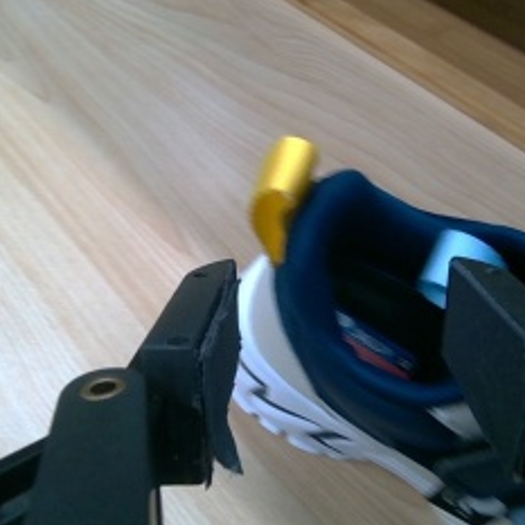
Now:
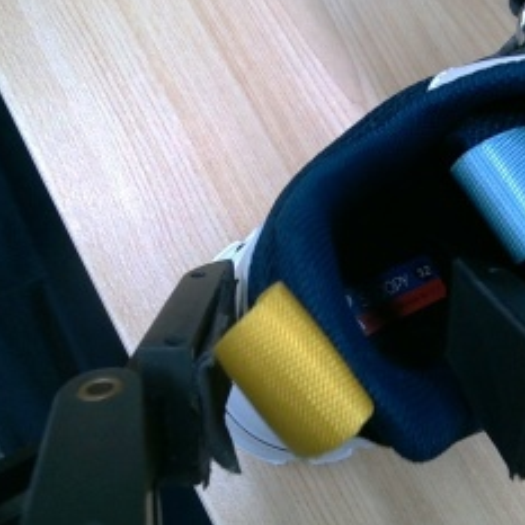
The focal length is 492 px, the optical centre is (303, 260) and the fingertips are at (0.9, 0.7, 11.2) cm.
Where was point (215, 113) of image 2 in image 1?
[66, 279]
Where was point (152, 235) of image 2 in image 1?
[14, 389]
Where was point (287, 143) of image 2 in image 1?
[128, 289]
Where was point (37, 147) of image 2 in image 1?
out of view
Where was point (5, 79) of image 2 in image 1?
out of view
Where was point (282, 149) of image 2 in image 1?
[125, 295]
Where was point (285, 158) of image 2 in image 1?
[127, 302]
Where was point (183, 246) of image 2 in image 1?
[44, 391]
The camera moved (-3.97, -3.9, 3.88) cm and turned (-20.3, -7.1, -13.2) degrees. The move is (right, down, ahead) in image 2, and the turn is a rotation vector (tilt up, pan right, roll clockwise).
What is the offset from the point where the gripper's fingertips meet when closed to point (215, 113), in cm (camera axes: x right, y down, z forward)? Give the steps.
In image 1: (66, 279)
Lens distortion: small
Without the rotation = (66, 279) rotated by (20.3, 7.1, 13.2) degrees = (146, 54)
Shift in x = 146 - 215 = -69 px
Pixels from centre = 146 - 303 = -157 px
Depth = (focal length · move right - pixels from centre · move ahead) / shift = (492 · (-3.97) - (-157) · 3.88) / (-69) = (-1953.24 - (-609.16)) / (-69) = -1344.08 / (-69) = 19.5 cm
Right of the camera = (x - centre x) · depth / focal length = (215 - 303) · 19.5 / 492 = -3.5 cm
Down from the camera = (y - centre y) · depth / focal length = (113 - 260) · 19.5 / 492 = -5.8 cm
From the fingertips = (right, down, depth) - fingertips = (-3.5, -5.8, 19.5) - (0.9, 0.7, 11.2) = (-4.4, -6.5, 8.3) cm
Between the fingers? no
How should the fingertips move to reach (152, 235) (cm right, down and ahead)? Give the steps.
In image 1: (14, 389)
Lens distortion: small
Without the rotation = (14, 389) rotated by (20.3, 7.1, 13.2) degrees = (92, 153)
Shift in y = 153 - 235 = -82 px
Pixels from centre = 153 - 260 = -107 px
Depth = (focal length · move down - pixels from centre · move ahead) / shift = (492 · (-3.9) - (-107) · 3.88) / (-82) = (-1918.8 - (-415.16)) / (-82) = -1503.64 / (-82) = 18.3 cm
Right of the camera = (x - centre x) · depth / focal length = (152 - 303) · 18.3 / 492 = -5.6 cm
Down from the camera = (y - centre y) · depth / focal length = (235 - 260) · 18.3 / 492 = -0.9 cm
From the fingertips = (right, down, depth) - fingertips = (-5.6, -0.9, 18.3) - (0.9, 0.7, 11.2) = (-6.5, -1.6, 7.1) cm
Between the fingers? no
